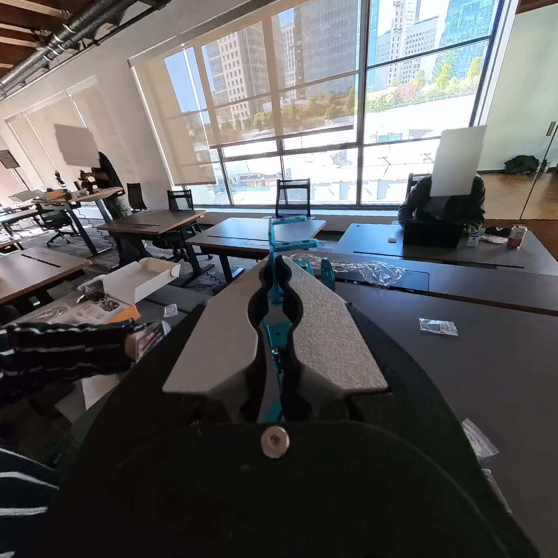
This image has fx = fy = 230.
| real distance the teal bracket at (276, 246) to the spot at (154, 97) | 5.420m |
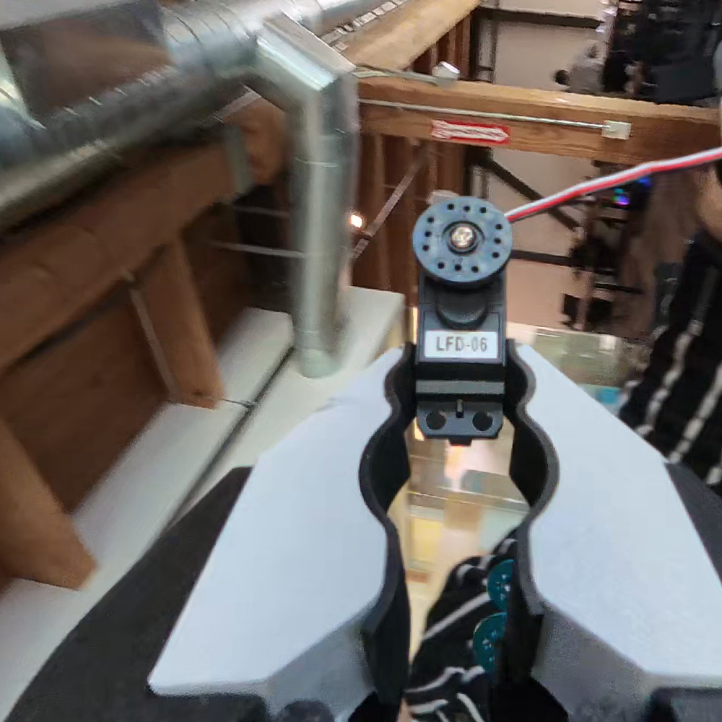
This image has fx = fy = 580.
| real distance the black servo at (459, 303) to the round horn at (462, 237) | 0.014m |
